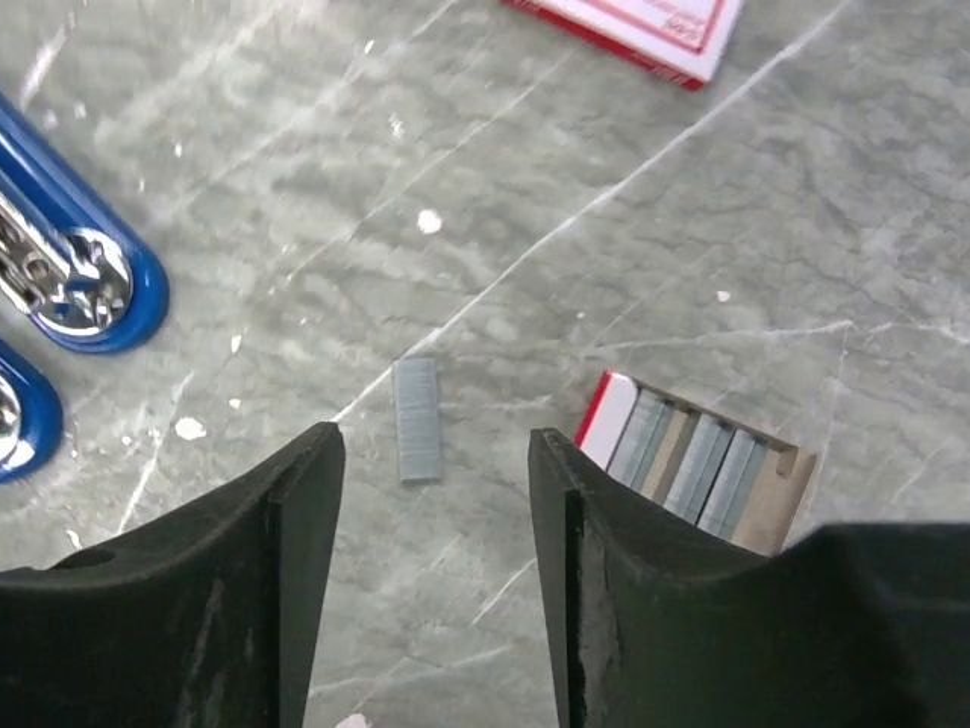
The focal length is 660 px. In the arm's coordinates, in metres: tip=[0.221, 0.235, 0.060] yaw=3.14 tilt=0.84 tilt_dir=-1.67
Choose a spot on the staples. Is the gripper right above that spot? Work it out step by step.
Staples: pixel (417, 420)
Going straight down, the gripper lands at: (425, 418)
Gap right in the picture ≈ -0.002 m
Gap up in the picture ≈ 0.000 m
Picture right, in the arm's axes = (cos(yaw), sin(yaw)) = (cos(3.14), sin(3.14)) = (-1.000, 0.002)
Picture up, in the arm's axes = (-sin(yaw), cos(yaw)) = (-0.002, -1.000)
Move = gap right × picture right + gap up × picture up = -0.002 × (-1.000, 0.002) + 0.000 × (-0.002, -1.000) = (0.002, 0.000) m
Goal = tip + move = (0.221, 0.235) + (0.002, 0.000) = (0.223, 0.235) m
Distance to move = √(0.002² + 0.000²) = 0.002 m
Lined up (within 0.02 m)? 0.002 < 0.02, so yes
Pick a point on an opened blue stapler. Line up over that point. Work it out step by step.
Opened blue stapler: pixel (3, 228)
Going straight down, the gripper lands at: (425, 418)
Gap right in the picture ≈ -0.107 m
Gap up in the picture ≈ 0.052 m
Picture right, in the arm's axes = (cos(yaw), sin(yaw)) = (cos(3.14), sin(3.14)) = (-1.000, 0.002)
Picture up, in the arm's axes = (-sin(yaw), cos(yaw)) = (-0.002, -1.000)
Move = gap right × picture right + gap up × picture up = -0.107 × (-1.000, 0.002) + 0.052 × (-0.002, -1.000) = (0.107, -0.052) m
Goal = tip + move = (0.221, 0.235) + (0.107, -0.052) = (0.328, 0.183) m
Distance to move = √(0.107² + (-0.052)²) = 0.119 m
Lined up before the move (within 0.02 m)? 0.119 ≥ 0.02, so no
